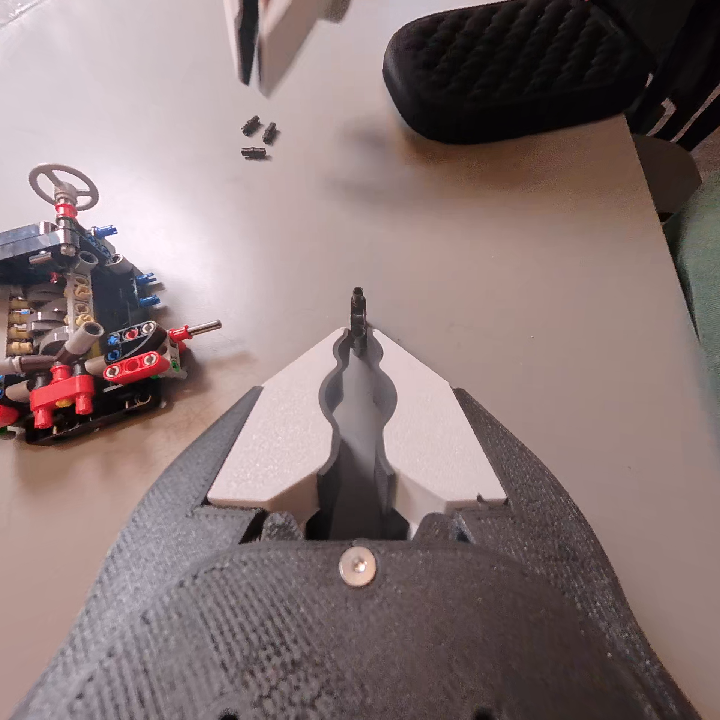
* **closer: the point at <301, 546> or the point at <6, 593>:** The point at <301, 546>
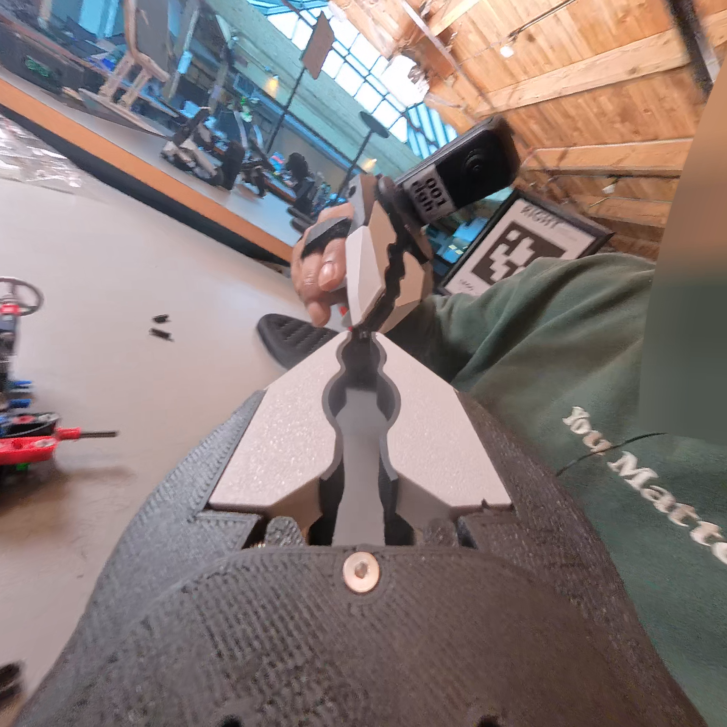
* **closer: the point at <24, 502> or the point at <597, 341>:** The point at <24, 502>
